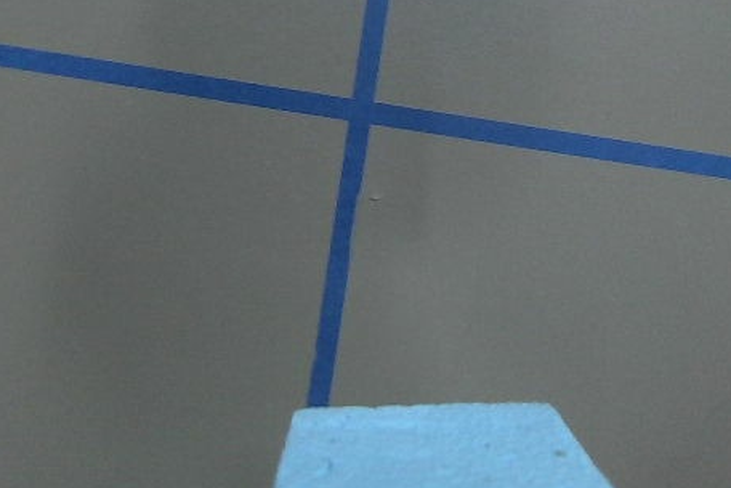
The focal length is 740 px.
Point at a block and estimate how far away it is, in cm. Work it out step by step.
Pixel: (467, 472)
Edge pixels: (278, 473), (600, 473)
Apparent size = 600 - 278 = 322 px
Real size ≈ 5.2 cm
Depth = focal length × real size / apparent size = 740 × 5.2 / 322 = 12.0 cm
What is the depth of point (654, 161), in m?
0.333
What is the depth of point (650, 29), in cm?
33.2
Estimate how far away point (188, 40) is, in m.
0.335
